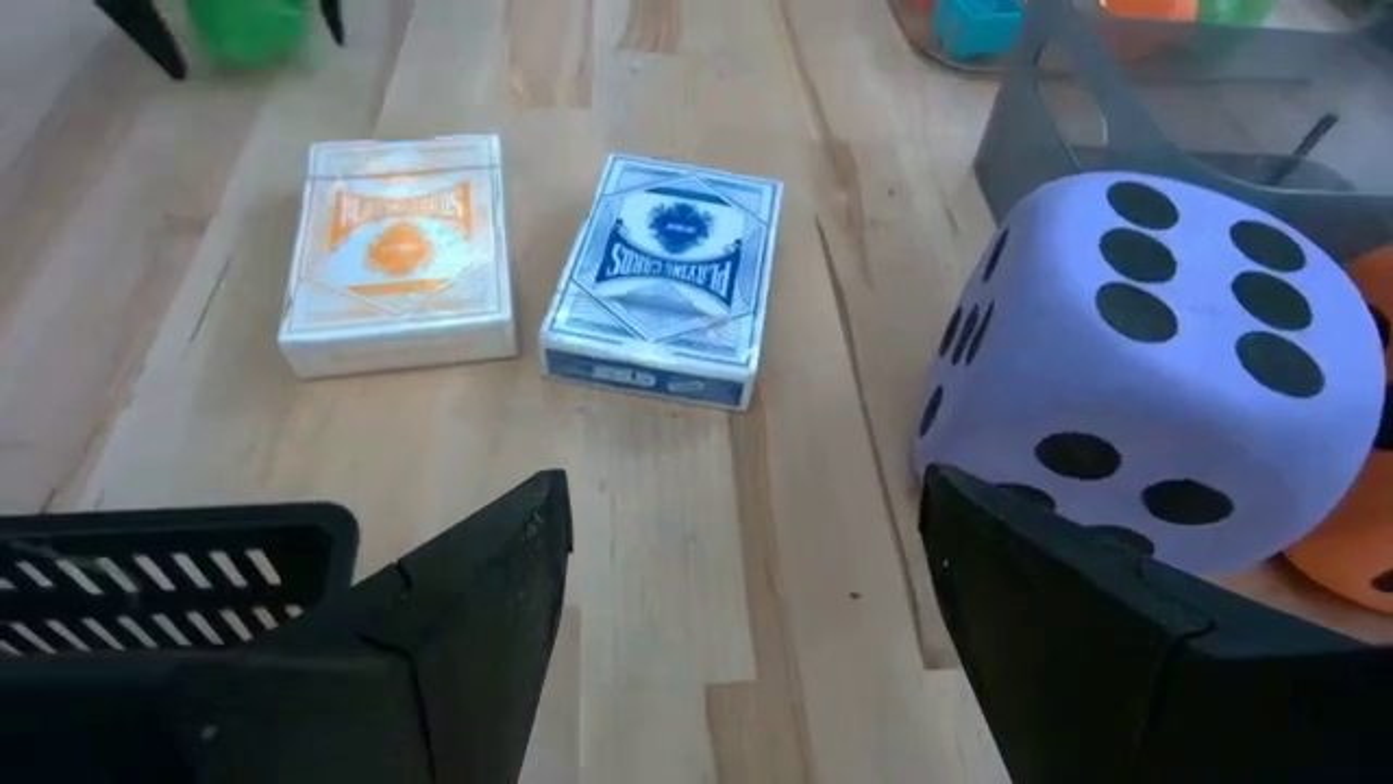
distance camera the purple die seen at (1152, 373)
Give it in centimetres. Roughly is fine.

14 cm

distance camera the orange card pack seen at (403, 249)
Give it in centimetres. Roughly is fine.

23 cm

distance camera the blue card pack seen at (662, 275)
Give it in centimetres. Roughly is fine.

23 cm

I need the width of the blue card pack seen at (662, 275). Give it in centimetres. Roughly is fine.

7 cm

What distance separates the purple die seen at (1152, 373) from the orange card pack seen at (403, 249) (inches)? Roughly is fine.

8 in

